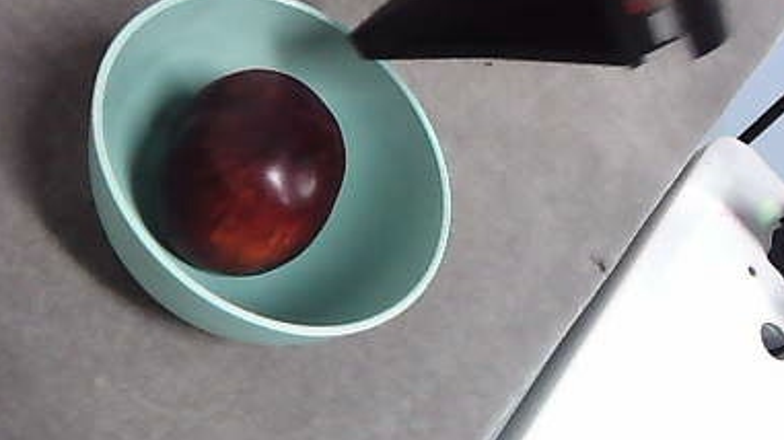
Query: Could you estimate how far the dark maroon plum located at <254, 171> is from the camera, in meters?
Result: 0.281 m
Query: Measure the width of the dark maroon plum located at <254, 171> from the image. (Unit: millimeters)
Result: 53 mm
